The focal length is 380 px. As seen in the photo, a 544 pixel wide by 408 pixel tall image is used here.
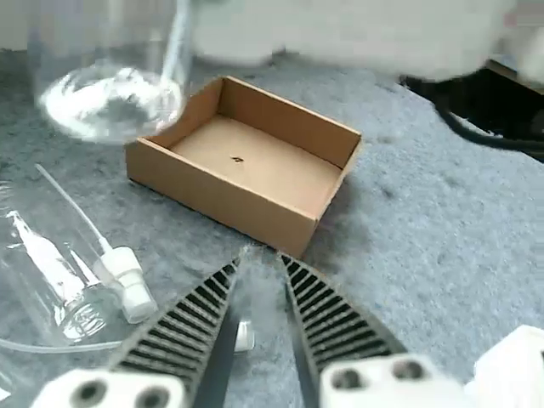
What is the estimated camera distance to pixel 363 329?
91mm

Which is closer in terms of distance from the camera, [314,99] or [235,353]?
[235,353]

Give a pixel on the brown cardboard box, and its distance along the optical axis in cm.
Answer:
[230, 205], 27.5 cm

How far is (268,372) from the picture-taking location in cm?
21.6

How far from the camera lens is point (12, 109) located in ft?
1.129

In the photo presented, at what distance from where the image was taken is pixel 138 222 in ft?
0.912

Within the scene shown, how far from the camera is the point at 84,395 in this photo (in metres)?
0.072

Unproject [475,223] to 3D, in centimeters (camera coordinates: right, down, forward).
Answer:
(19.7, 1.9, 37.4)

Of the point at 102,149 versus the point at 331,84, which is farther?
the point at 331,84

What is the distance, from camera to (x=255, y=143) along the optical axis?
0.393m

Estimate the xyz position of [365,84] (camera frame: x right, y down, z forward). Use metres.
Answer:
(0.146, -0.186, 0.600)

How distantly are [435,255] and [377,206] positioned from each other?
66 millimetres

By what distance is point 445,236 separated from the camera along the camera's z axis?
347 mm

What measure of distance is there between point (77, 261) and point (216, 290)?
0.167 meters

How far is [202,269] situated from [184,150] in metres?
0.137

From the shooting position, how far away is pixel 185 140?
14.42 inches

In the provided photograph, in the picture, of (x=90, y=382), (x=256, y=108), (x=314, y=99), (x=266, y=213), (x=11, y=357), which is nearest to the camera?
(x=90, y=382)

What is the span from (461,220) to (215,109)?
26.9 centimetres
